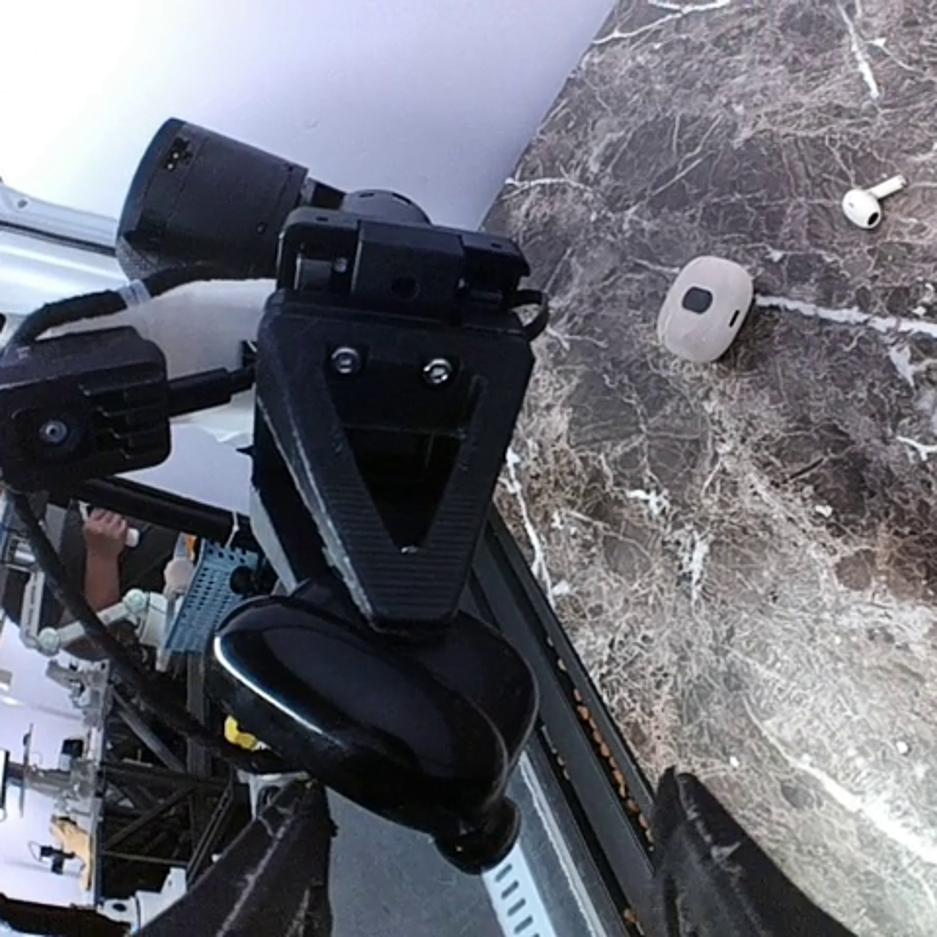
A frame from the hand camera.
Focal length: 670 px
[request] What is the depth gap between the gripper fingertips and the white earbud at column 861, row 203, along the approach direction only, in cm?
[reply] 20.6 cm
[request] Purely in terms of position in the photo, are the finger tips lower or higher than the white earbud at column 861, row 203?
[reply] lower
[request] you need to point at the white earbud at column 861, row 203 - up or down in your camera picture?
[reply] up
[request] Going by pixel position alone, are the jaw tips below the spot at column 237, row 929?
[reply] no
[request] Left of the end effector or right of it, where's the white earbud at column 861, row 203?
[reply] right
